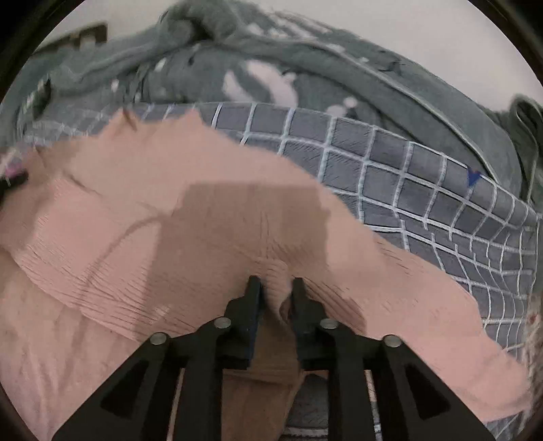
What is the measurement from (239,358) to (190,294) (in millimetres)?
58

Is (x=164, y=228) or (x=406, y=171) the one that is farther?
(x=406, y=171)

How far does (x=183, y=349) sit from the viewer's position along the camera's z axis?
0.207 feet

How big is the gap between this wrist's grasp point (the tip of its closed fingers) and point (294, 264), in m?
0.019

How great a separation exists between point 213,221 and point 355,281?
0.104 metres

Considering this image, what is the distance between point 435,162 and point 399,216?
75 millimetres

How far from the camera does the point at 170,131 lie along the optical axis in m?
0.189

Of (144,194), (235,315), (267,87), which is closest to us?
(235,315)

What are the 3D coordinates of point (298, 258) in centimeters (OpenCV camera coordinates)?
(1.5, 1.8, 13.6)

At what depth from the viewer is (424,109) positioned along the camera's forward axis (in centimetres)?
16.5

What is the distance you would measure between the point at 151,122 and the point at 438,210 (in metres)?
0.361

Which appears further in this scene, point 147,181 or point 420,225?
point 420,225

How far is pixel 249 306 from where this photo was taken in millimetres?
89

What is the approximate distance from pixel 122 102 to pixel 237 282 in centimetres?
34.4

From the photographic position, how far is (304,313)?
3.36 inches

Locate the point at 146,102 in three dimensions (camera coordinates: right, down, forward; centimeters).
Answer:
(-19.2, -19.3, 22.7)

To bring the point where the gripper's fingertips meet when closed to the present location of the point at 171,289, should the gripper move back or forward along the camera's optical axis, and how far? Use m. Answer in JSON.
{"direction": "back", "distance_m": 0.022}

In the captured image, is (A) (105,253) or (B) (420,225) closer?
(A) (105,253)

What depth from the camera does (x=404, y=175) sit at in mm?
181

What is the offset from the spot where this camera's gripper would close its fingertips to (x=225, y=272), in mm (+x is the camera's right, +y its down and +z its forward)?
(-31, -12, -7)

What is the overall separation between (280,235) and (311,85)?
7.17 inches

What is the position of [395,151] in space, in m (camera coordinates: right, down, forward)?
(0.122, -0.081, 0.176)

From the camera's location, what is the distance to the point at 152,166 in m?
0.159

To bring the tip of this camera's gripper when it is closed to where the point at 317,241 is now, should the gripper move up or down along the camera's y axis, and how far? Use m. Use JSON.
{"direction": "up", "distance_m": 0.030}

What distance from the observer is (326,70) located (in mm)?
184

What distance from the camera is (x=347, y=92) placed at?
192mm

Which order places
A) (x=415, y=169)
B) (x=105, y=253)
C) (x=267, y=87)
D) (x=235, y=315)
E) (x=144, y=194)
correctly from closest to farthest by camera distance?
(x=235, y=315), (x=105, y=253), (x=144, y=194), (x=415, y=169), (x=267, y=87)
